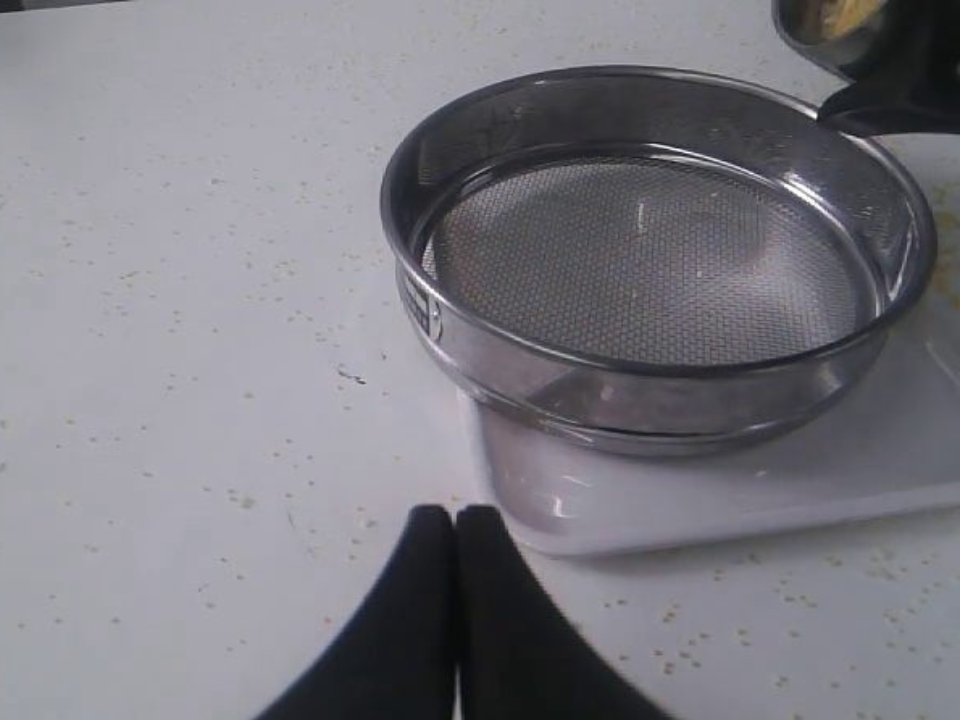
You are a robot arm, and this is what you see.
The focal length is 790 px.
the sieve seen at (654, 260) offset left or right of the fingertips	right by 9 cm
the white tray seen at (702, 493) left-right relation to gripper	right
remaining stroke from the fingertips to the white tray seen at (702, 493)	14 cm
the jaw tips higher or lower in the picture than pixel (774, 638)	higher
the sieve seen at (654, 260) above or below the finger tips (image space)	above
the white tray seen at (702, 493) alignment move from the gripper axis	right by 9 cm / down by 7 cm
